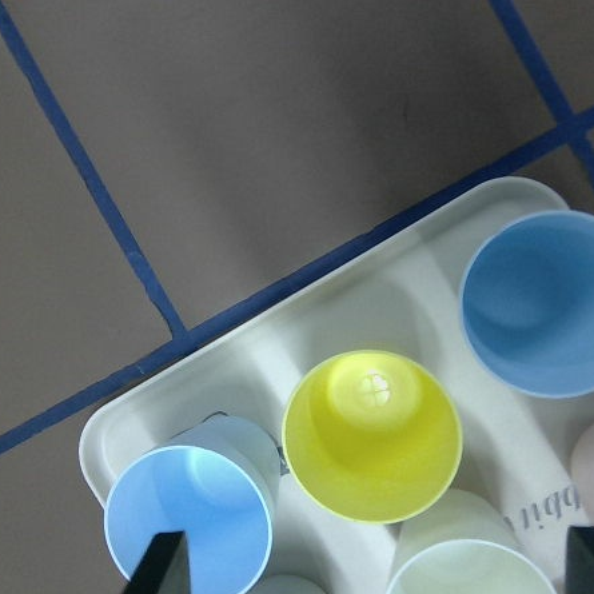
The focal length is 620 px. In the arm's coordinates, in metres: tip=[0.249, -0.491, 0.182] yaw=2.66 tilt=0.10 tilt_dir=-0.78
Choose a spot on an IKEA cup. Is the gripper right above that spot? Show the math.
IKEA cup: pixel (557, 291)
Going straight down, the gripper lands at: (382, 399)
Offset right in the picture ≈ 0.089 m
Offset up in the picture ≈ 0.057 m
Picture right, in the arm's axes = (cos(yaw), sin(yaw)) = (cos(2.66), sin(2.66)) = (-0.886, 0.463)
Picture up, in the arm's axes = (-sin(yaw), cos(yaw)) = (-0.463, -0.886)
Move = offset right × picture right + offset up × picture up = 0.089 × (-0.886, 0.463) + 0.057 × (-0.463, -0.886) = (-0.105, -0.009) m
New position = tip + move = (0.249, -0.491) + (-0.105, -0.009) = (0.144, -0.500) m
Distance to move = √((-0.105)² + (-0.009)²) = 0.105 m
Lined up (within 0.02 m)? 0.105 ≥ 0.02, so no
